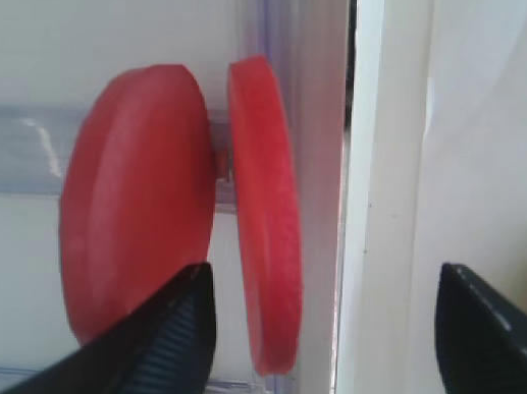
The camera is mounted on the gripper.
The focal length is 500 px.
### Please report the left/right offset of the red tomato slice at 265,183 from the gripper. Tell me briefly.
12 millimetres to the left to line up with the red tomato slice at 265,183.

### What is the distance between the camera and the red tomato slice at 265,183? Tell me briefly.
The depth is 97 millimetres.

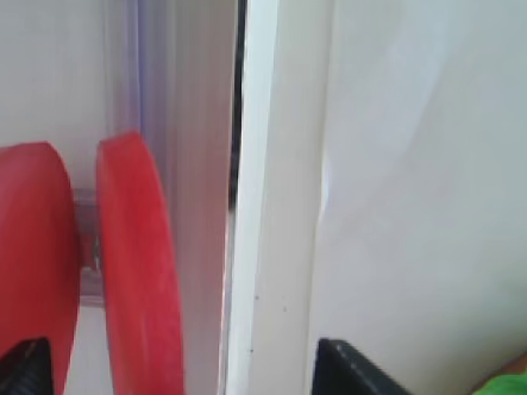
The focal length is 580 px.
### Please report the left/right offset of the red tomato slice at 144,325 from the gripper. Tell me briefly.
7 millimetres to the left to line up with the red tomato slice at 144,325.

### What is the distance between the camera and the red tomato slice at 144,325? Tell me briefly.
The depth is 100 millimetres.

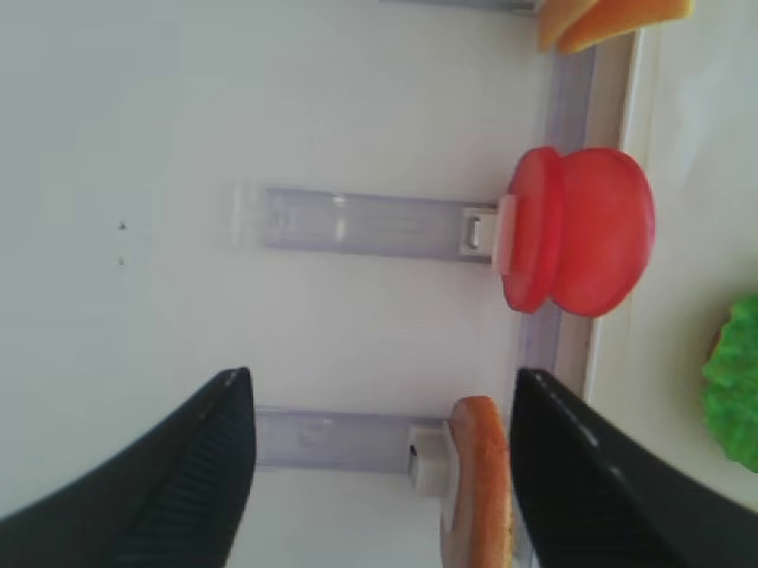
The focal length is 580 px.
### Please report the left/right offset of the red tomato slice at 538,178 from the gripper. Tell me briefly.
70 millimetres to the right to line up with the red tomato slice at 538,178.

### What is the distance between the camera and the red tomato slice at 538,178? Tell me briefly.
The depth is 255 millimetres.

